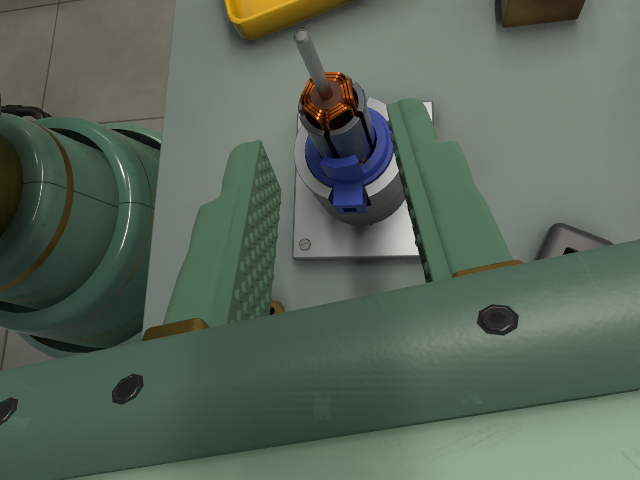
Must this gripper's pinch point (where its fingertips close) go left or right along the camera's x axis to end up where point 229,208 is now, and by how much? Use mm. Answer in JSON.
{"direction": "left", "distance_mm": 26}

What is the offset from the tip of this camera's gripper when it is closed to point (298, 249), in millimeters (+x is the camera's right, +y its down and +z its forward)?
(-15, 33, 121)

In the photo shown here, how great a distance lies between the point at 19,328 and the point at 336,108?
0.47m

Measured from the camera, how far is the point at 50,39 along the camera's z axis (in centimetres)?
141.4

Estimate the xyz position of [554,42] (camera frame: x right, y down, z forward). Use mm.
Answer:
(132, -111, 272)

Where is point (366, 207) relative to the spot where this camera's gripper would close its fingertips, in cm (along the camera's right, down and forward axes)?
(1.9, 1.2, 8.1)

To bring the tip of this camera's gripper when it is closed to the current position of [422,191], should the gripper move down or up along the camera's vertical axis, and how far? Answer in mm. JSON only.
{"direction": "down", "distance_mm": 18}

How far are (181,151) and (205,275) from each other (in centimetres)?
22.9

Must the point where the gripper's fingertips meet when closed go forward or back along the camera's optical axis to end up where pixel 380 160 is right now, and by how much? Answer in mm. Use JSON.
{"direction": "forward", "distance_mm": 66}

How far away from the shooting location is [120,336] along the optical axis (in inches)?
22.61

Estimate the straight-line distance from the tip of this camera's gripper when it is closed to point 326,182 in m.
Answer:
0.07

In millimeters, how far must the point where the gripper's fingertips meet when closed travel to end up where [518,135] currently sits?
159

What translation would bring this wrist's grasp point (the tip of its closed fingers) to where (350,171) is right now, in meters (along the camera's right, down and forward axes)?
(0.010, -0.001, 0.057)

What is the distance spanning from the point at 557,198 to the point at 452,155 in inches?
6.77

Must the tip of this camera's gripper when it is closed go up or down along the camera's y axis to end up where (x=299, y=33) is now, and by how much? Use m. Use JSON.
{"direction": "up", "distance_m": 0.034}

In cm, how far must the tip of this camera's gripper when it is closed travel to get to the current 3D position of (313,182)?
7.8

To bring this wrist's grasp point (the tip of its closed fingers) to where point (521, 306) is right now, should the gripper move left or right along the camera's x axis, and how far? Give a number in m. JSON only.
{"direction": "right", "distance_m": 0.021}

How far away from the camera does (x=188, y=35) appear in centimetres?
33.0

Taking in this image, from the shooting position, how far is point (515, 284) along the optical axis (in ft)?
0.20

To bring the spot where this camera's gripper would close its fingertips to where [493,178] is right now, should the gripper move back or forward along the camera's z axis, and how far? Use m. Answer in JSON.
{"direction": "forward", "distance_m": 0.113}
